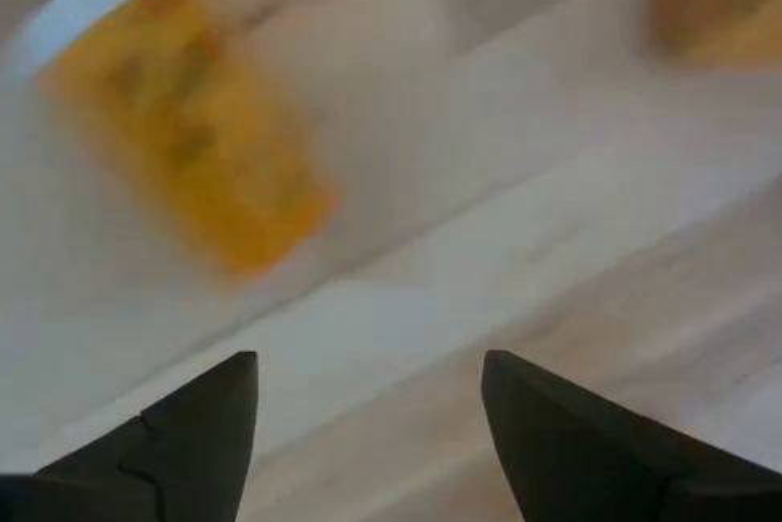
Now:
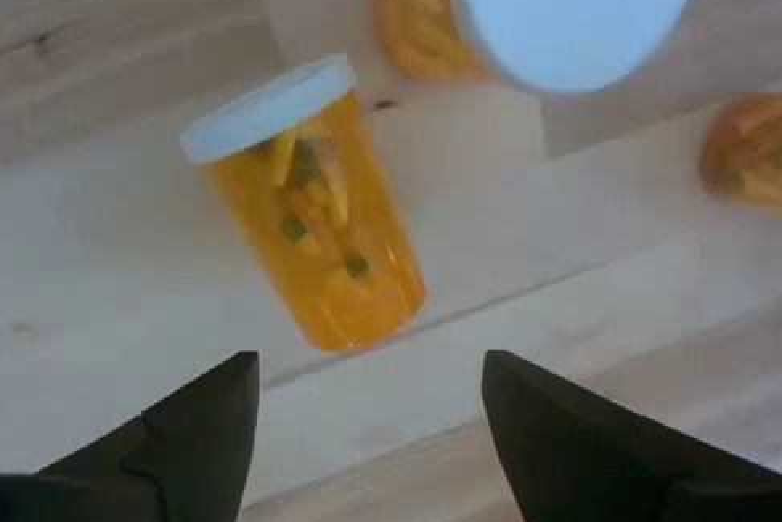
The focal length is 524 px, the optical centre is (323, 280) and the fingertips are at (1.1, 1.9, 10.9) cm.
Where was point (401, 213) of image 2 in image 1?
[313, 138]
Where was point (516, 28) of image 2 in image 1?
out of view
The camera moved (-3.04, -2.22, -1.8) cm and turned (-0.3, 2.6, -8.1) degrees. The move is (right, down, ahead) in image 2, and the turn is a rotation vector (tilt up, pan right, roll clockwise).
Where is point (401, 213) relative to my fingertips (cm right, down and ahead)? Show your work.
Same point in image 1: (313, 138)
Lens distortion: small
Corrected for the turn = (313, 138) rotated by (0.3, -2.6, 8.1) degrees = (310, 133)
Shift in x = 310 - 401 = -91 px
Pixels from centre = 310 - 323 = -13 px
Depth = (focal length * move right - pixels from centre * move ahead) / shift = (524 * (-3.04) - (-13) * (-1.8)) / (-91) = (-1592.96 - 23.4) / (-91) = -1616.36 / (-91) = 17.8 cm
Right of the camera = (x - centre x) * depth / focal length = (401 - 323) * 17.8 / 524 = 2.6 cm
Down from the camera = (y - centre y) * depth / focal length = (213 - 280) * 17.8 / 524 = -2.3 cm
From the fingertips = (right, down, depth) - fingertips = (2.6, -2.3, 17.8) - (1.1, 1.9, 10.9) = (1.5, -4.2, 6.9) cm
Between the fingers? no
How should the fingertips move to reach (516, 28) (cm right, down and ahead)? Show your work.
Same point in image 1: out of view, so can't triangulate
Estimated depth ~ 9.1 cm
Right of the camera = (x - centre x) * depth / focal length = (516 - 323) * 9.1 / 524 = 3.4 cm
Down from the camera = (y - centre y) * depth / focal length = (28 - 280) * 9.1 / 524 = -4.4 cm
From the fingertips = (right, down, depth) - fingertips = (3.4, -4.4, 9.1) - (1.1, 1.9, 10.9) = (2.3, -6.3, -1.8) cm
Between the fingers? no
